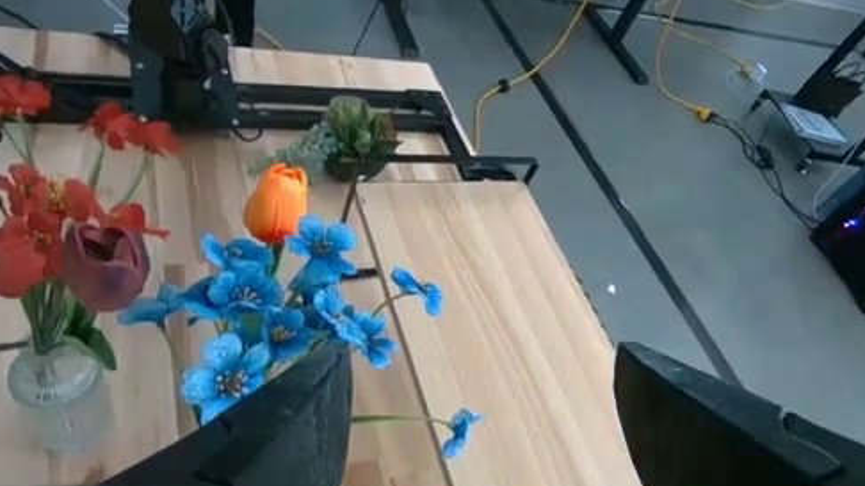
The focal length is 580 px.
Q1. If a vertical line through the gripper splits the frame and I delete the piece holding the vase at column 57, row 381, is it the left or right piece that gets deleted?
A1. Left

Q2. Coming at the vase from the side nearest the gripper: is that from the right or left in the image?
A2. Right

